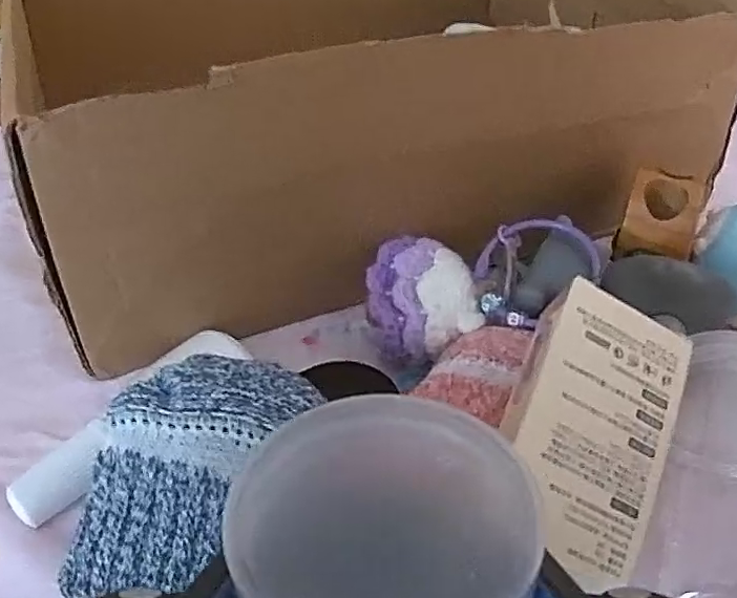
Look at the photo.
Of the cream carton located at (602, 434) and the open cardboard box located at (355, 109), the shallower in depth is the cream carton.
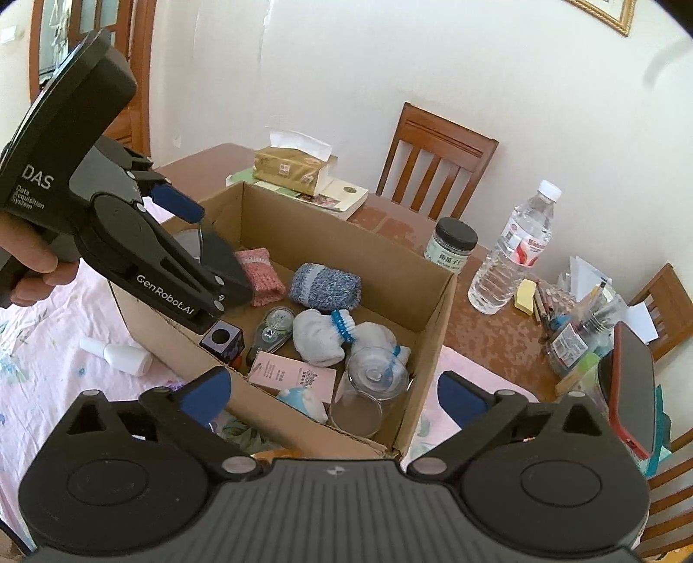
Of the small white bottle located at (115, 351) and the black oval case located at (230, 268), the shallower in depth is the black oval case.
